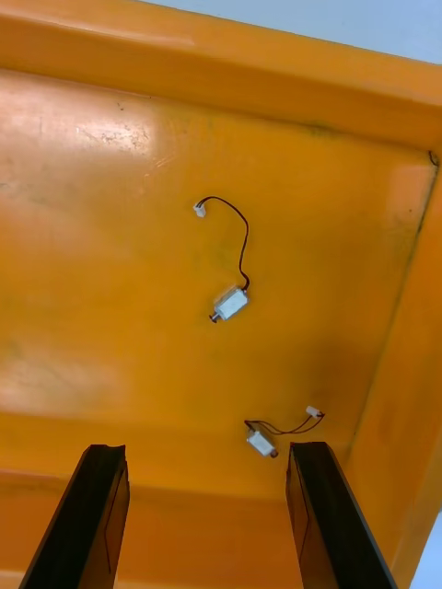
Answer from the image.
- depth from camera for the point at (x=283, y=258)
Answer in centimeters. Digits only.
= 23.2
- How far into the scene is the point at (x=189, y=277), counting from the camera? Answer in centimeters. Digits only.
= 23.3
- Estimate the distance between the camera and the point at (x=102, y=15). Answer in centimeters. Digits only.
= 14.7
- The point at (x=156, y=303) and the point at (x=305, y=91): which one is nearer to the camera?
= point at (x=305, y=91)
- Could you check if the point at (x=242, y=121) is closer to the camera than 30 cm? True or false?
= true
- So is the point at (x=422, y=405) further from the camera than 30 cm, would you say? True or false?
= false
